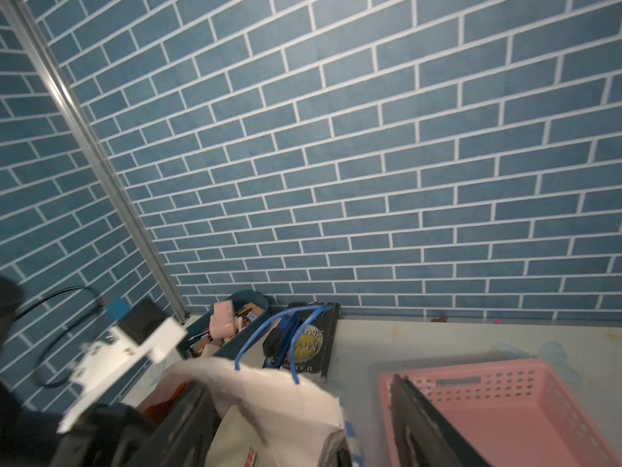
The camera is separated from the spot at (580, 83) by 412 mm.
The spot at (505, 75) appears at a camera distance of 430 mm.
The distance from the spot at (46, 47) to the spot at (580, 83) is 1038 mm.
